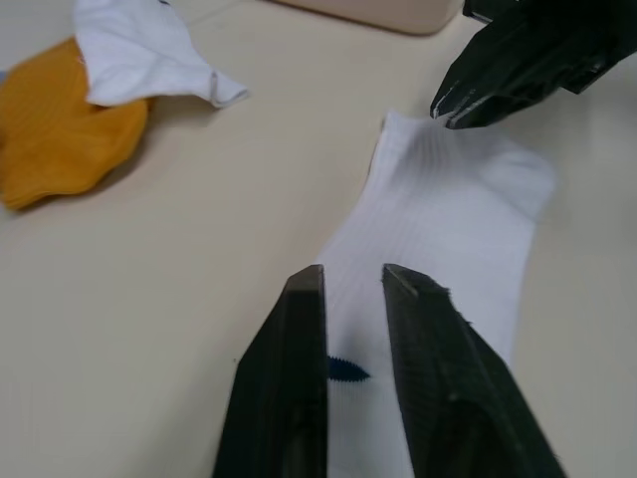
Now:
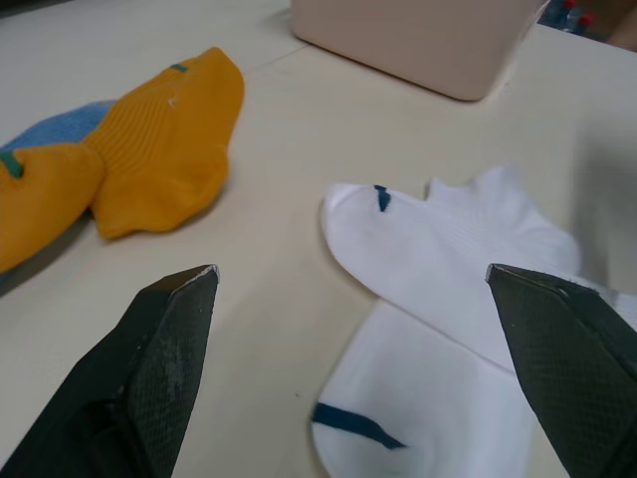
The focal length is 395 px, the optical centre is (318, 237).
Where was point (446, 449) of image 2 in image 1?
hidden
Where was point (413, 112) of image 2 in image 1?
[365, 50]
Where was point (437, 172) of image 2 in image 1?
[393, 106]
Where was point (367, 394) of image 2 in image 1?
hidden
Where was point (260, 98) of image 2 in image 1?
[194, 52]
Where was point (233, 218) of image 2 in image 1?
[163, 174]
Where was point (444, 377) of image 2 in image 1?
hidden
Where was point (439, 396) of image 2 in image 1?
hidden
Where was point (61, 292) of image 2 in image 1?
out of view
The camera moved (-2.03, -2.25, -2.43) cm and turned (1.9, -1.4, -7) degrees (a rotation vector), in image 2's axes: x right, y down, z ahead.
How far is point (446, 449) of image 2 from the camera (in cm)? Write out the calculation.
Same point in image 1: hidden, so can't triangulate
Estimated depth ≈ 14.6 cm
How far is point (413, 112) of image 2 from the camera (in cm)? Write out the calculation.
Same point in image 1: (365, 50)
Lens distortion: small
Corrected for the turn = (365, 50) rotated by (-1.9, 1.4, 7) degrees = (395, 73)
Disparity in y = 73 − 112 = -39 px
Pixels from centre = 73 − 237 = -164 px
Depth = (focal length × move down − pixels from centre × move ahead) / disparity = (395 × (-2.25) − (-164) × (-2.43)) / (-39) = (-888.75 − 398.52) / (-39) = -1287.27 / (-39) = 33.0 cm
